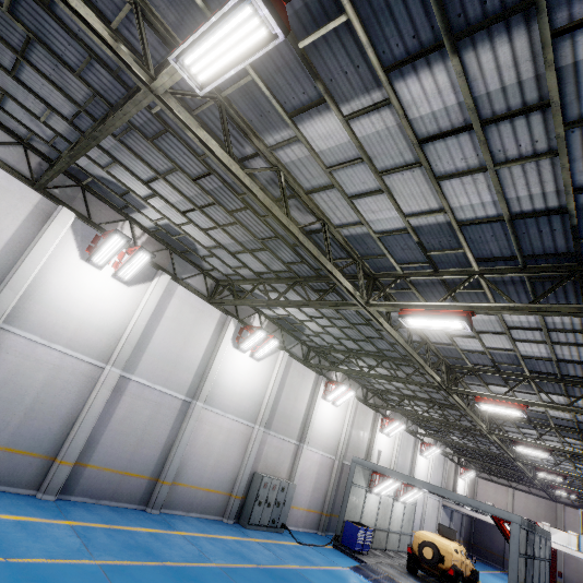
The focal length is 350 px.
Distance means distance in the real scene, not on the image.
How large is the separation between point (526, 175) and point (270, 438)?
635 inches

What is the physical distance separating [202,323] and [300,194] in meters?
8.79

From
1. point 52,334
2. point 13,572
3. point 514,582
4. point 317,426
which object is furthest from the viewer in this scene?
point 317,426

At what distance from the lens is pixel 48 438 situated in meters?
10.7

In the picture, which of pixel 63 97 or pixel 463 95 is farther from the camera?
pixel 63 97

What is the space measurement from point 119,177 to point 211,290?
253 inches

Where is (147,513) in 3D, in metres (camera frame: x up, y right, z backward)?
(-8.08, -5.28, -12.90)

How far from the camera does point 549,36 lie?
4.21 m

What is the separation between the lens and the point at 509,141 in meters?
5.65

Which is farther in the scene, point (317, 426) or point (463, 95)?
point (317, 426)

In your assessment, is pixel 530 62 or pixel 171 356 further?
pixel 171 356

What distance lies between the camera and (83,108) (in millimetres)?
7837

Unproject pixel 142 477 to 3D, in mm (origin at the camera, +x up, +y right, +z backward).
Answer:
(-6866, -5566, -13014)

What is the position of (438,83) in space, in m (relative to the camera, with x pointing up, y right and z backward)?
(3.08, 2.15, -5.13)

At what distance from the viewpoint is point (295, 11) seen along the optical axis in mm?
4767

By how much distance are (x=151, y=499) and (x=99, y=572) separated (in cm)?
550

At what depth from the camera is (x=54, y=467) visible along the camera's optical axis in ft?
35.0

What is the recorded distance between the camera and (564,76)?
4.62 meters

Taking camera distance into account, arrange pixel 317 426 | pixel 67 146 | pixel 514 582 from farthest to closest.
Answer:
pixel 317 426, pixel 514 582, pixel 67 146

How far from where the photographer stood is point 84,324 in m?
11.4

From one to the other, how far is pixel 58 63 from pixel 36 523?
11.1 metres

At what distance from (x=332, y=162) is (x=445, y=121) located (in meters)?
2.23

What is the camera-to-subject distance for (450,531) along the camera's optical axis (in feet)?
67.4
